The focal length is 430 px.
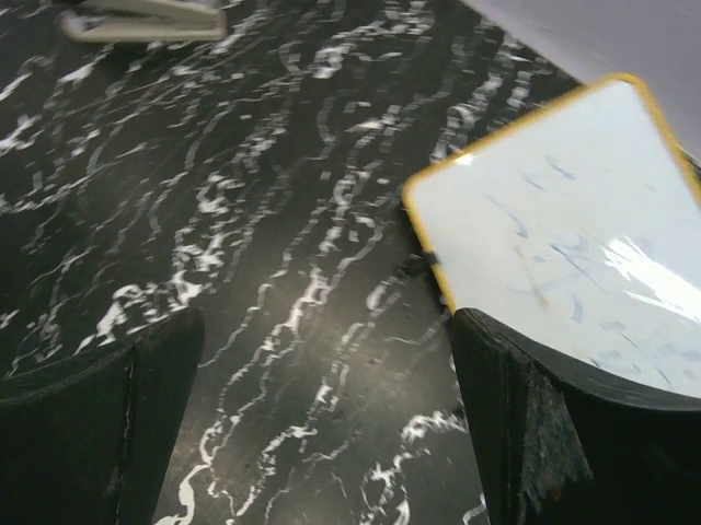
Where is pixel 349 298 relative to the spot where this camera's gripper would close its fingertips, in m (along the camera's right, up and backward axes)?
(0.007, -0.013, -0.263)

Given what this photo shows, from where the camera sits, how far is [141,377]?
0.334ft

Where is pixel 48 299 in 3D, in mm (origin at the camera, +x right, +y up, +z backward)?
(-267, -29, -376)

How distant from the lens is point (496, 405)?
0.355 ft

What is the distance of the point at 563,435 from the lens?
7.7 centimetres

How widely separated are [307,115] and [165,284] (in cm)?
22.2

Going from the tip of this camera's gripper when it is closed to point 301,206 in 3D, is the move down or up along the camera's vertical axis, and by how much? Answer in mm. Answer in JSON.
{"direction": "up", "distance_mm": 76}

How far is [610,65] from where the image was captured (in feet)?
1.631

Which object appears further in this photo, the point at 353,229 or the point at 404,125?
the point at 404,125

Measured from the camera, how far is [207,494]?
0.359 metres

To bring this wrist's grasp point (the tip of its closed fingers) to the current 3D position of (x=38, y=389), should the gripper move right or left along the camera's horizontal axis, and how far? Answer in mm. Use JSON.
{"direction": "left", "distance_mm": 46}

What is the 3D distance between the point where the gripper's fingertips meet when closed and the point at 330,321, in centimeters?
25.9

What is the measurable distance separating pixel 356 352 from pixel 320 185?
0.169 meters

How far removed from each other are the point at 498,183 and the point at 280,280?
0.709 ft

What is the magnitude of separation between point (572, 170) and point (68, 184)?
0.450m

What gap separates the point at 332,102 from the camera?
1.501 ft

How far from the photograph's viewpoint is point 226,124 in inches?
17.13

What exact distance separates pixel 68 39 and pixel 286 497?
491 mm

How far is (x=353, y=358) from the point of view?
400mm

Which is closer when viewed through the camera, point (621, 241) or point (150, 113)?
point (621, 241)

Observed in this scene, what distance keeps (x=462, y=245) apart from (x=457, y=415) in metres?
0.158

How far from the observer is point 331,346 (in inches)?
15.76

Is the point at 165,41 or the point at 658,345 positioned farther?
the point at 165,41

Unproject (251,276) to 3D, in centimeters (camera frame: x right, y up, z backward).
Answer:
(-9.4, -0.9, -40.5)

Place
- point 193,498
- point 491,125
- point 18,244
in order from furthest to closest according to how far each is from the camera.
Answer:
1. point 491,125
2. point 18,244
3. point 193,498

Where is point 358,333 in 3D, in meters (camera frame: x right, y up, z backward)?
(0.007, -0.063, -0.406)

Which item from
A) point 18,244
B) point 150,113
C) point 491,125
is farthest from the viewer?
point 491,125
